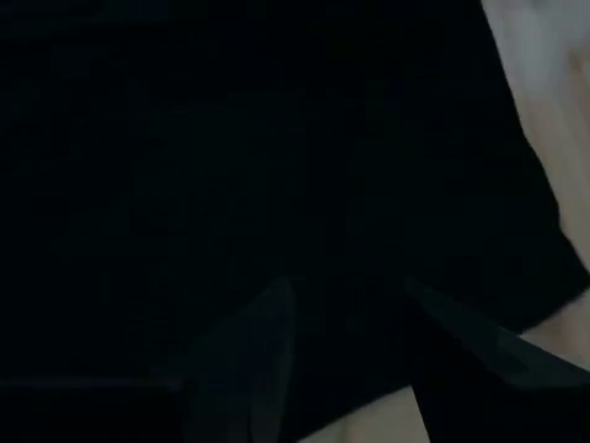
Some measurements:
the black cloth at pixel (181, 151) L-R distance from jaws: Left 9 centimetres.
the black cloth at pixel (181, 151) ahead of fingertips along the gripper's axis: 16 centimetres.
